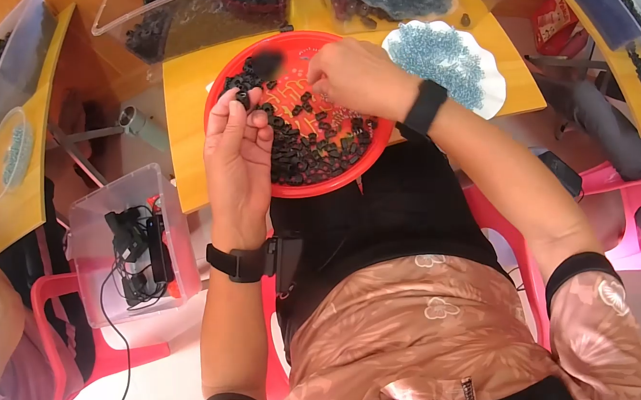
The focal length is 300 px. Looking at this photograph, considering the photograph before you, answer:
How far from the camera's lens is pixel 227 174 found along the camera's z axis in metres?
0.26

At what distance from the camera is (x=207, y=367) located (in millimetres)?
287

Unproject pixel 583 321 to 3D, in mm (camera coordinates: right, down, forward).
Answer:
(200, 88, 146)

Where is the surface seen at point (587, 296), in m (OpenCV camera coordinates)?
(0.206, 0.070, 0.152)

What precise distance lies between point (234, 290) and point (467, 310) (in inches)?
9.78

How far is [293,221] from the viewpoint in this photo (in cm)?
47.5

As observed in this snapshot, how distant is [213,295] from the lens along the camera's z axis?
0.30 metres

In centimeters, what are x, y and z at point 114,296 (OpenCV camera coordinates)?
(-53.2, 23.2, 60.1)

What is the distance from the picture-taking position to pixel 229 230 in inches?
10.92

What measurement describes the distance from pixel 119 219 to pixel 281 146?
52.9 centimetres

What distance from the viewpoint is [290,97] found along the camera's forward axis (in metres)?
0.39

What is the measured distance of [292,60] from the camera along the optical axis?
0.39 m

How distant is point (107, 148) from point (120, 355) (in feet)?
2.52

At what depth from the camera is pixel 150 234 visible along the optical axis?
2.061 ft

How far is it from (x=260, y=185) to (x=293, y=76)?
0.19m

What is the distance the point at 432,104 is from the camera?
234 millimetres
